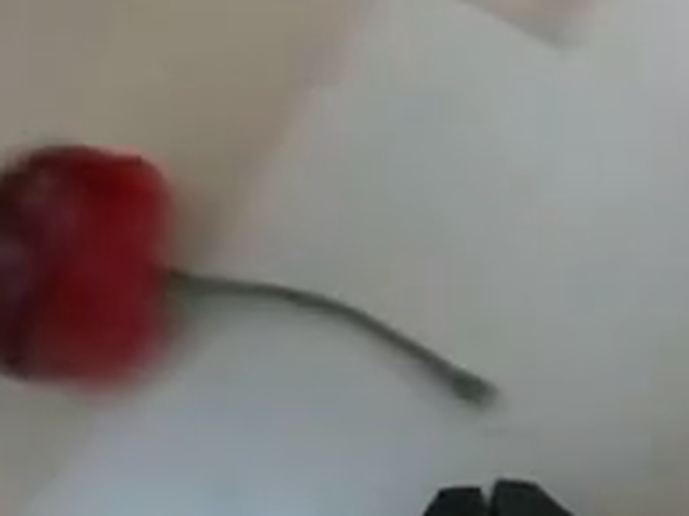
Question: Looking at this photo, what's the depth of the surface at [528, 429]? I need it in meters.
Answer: 0.110

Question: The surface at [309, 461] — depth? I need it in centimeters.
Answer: 11.2

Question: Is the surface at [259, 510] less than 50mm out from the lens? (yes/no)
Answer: no

